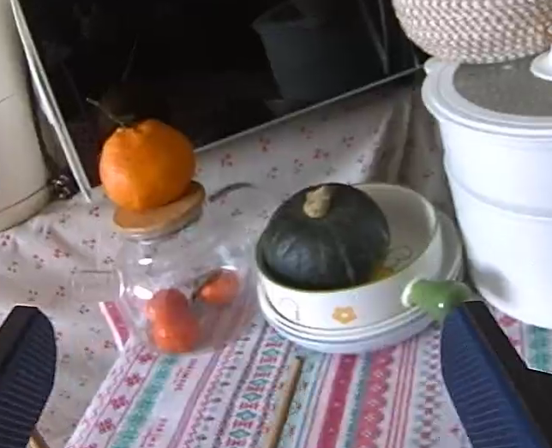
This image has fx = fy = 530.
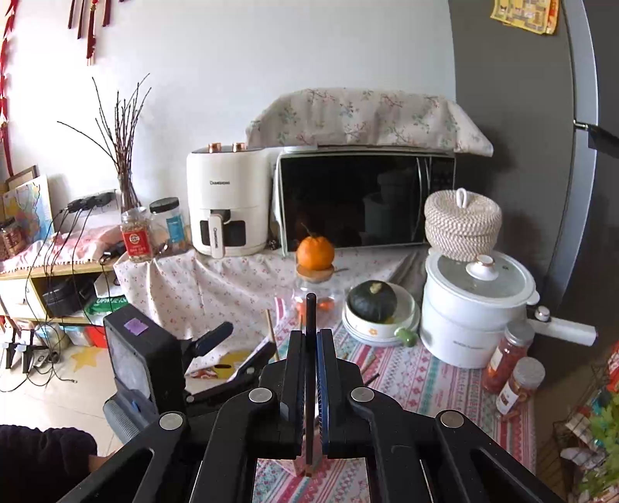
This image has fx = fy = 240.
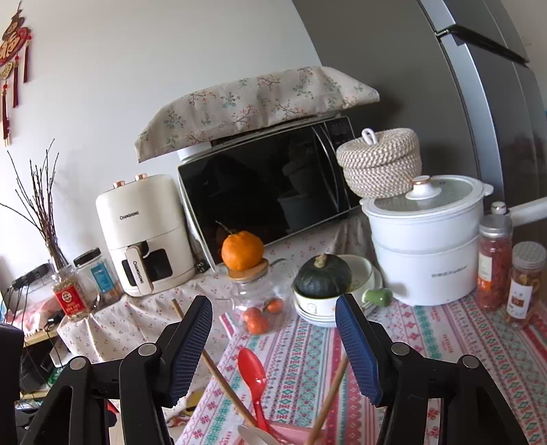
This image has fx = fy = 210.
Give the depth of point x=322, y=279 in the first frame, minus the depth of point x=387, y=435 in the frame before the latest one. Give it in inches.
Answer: 16.4 in
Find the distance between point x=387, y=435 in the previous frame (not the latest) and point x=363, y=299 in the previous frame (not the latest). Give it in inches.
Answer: 20.9 in
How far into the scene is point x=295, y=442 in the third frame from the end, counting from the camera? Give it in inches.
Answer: 17.4 in
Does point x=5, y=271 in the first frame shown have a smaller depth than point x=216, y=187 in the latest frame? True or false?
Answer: False
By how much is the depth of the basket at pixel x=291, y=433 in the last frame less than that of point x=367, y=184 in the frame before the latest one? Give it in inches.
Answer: 20.0 in
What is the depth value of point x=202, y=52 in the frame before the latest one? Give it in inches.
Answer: 28.7 in
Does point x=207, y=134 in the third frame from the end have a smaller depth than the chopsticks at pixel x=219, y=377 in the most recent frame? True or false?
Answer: False
